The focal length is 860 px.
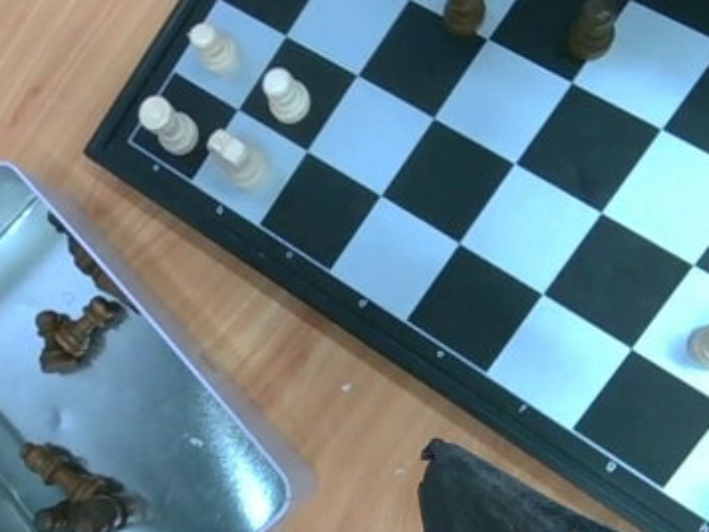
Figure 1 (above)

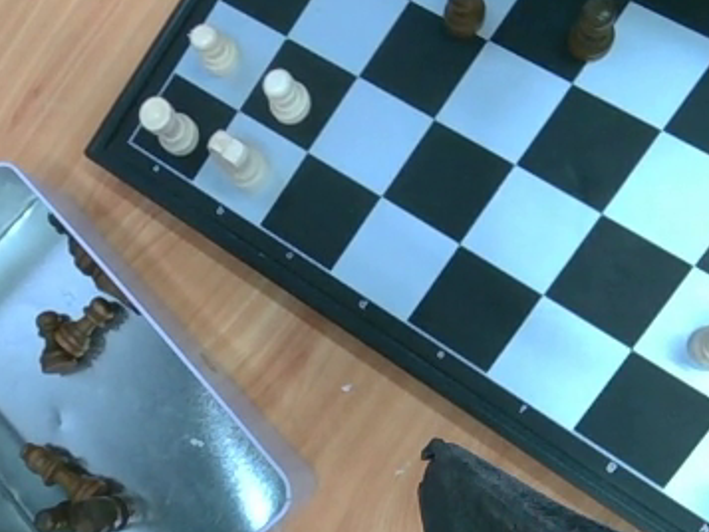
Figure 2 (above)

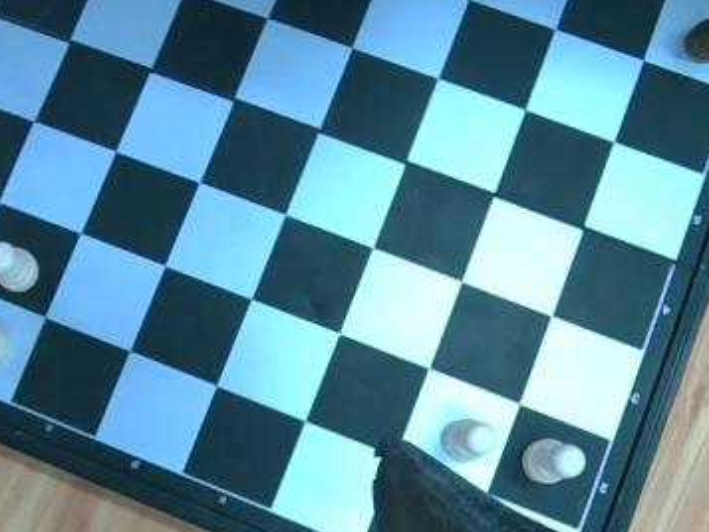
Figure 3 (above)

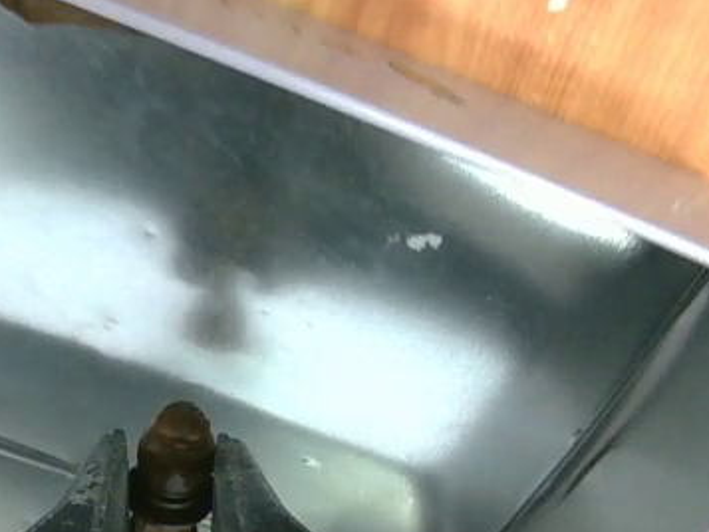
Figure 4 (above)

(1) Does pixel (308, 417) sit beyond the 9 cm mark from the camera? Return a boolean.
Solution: true
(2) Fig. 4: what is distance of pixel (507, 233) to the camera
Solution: roughly 17.2 cm
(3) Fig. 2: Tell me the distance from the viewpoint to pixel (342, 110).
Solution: roughly 35.8 cm
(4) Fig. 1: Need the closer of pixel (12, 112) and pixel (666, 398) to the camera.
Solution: pixel (666, 398)
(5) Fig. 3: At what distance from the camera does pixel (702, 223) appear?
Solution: roughly 35.8 cm
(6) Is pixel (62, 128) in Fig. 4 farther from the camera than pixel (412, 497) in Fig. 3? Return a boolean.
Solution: true
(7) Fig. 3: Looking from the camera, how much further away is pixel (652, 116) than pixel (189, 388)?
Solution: roughly 4.8 cm
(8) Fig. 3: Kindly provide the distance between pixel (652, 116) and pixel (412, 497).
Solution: roughly 27.5 cm
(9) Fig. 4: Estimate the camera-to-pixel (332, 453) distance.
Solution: roughly 19.3 cm
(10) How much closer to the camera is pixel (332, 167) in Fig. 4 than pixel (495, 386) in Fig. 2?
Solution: 16.8 cm
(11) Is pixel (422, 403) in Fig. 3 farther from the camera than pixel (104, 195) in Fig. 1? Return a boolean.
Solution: false
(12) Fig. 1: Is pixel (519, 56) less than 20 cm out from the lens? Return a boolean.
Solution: false
